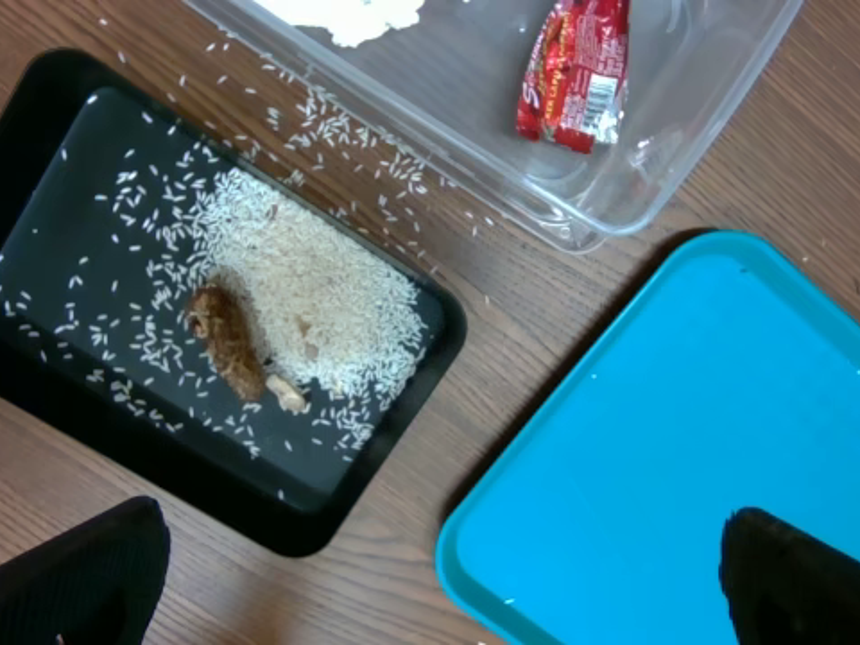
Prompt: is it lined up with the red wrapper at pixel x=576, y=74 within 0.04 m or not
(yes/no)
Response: No.

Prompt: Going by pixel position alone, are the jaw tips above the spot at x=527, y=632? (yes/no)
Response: Yes.

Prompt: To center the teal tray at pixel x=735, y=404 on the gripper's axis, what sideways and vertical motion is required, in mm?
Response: To line the gripper up with the teal tray at pixel x=735, y=404 in its own frame, it should move 190 mm right and 145 mm down.

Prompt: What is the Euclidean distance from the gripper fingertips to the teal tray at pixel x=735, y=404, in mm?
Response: Estimated at 348 mm.

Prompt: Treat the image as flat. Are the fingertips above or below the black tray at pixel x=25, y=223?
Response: The fingertips appear below the black tray at pixel x=25, y=223 in the image.

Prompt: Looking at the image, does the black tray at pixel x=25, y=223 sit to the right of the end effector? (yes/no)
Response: No.

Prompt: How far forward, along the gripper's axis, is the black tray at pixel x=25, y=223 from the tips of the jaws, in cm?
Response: 26.0 cm from the fingertips.

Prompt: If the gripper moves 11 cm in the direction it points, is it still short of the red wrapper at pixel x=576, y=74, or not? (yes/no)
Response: Yes.

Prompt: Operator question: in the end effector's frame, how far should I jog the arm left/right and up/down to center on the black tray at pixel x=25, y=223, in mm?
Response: In the tool frame, pointing the fingers straight at the black tray at pixel x=25, y=223 calls for a shift of 250 mm left and 23 mm down.

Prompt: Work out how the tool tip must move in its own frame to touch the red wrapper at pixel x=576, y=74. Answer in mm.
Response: Shift 70 mm right, 56 mm up and 279 mm forward.

